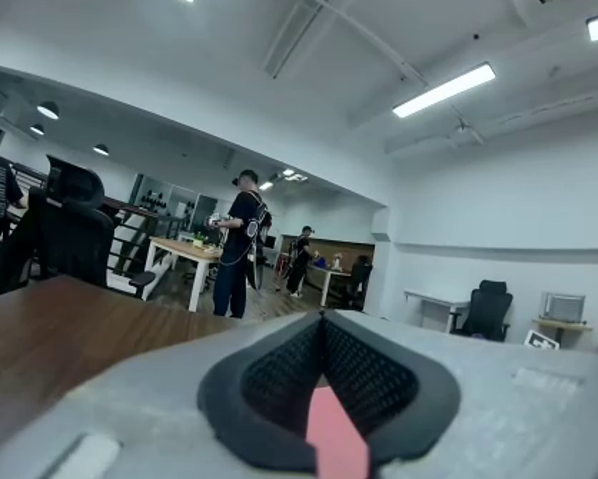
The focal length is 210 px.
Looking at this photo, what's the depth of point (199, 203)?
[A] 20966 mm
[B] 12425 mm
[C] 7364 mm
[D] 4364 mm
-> D
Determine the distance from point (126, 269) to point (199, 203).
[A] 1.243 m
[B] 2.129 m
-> B
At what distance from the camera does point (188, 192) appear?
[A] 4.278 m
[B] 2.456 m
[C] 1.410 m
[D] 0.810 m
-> A
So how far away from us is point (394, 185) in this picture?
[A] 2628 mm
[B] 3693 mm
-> B
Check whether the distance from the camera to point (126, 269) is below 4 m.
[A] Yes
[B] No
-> A
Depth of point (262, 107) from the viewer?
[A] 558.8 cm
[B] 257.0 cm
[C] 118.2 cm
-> B
